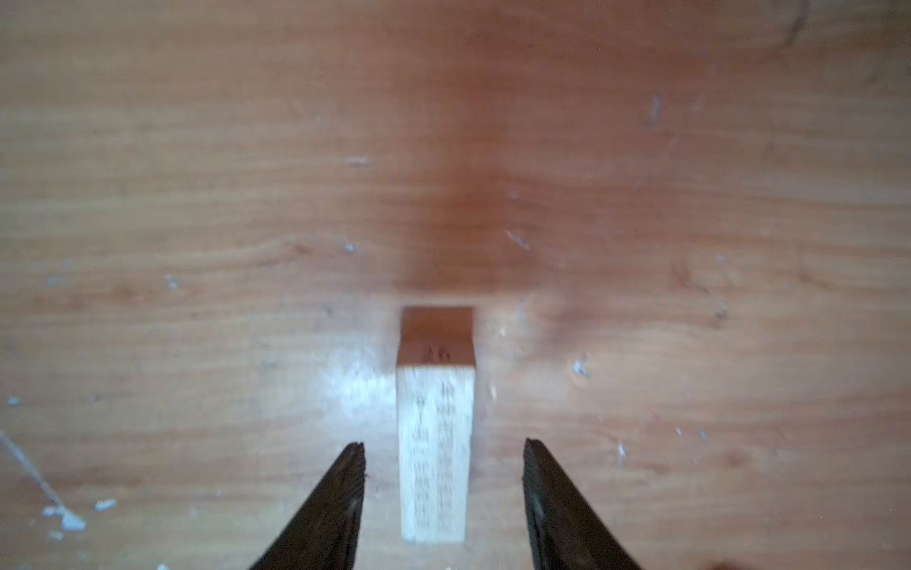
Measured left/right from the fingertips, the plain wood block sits 5 mm to the left.
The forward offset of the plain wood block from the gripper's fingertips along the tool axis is 8 mm.
